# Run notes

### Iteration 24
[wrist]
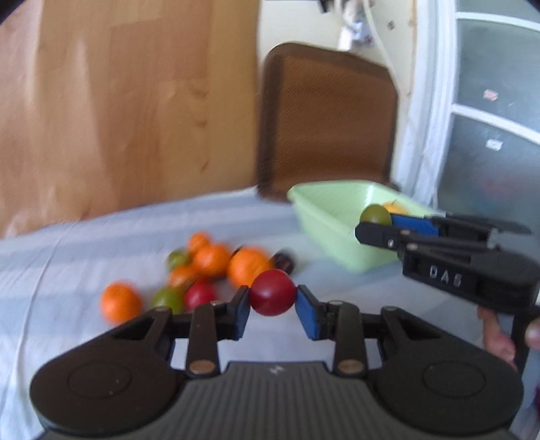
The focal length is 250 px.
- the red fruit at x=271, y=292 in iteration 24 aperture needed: 3 cm.

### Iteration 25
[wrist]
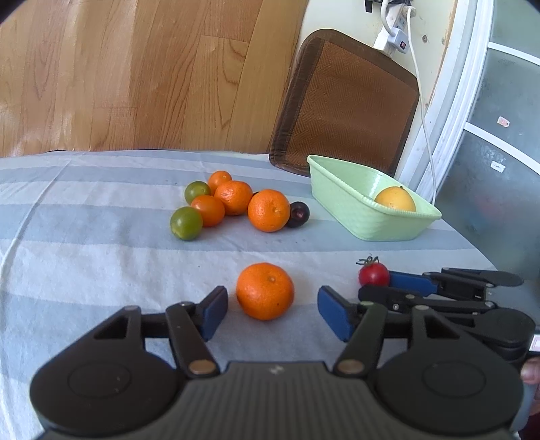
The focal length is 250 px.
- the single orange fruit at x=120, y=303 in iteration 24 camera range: 17 cm.
